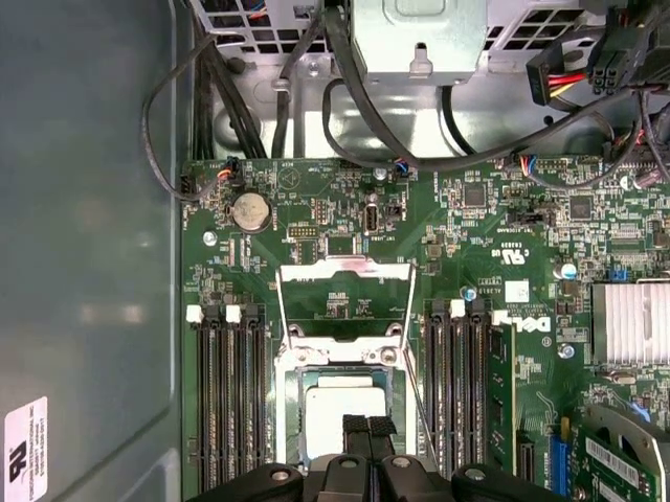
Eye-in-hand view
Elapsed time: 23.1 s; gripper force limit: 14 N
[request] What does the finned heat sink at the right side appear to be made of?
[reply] Metal, probably aluminium.
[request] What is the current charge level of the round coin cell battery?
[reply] The photo cannot show that.
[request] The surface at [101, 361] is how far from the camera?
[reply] Roughly 15.7 centimeters
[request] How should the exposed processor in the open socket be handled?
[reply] It should be held only by its edges, with precautions taken against static discharge.
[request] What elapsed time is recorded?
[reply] The recorded elapsed time is 23.1 s.
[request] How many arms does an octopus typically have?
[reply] Eight arms.
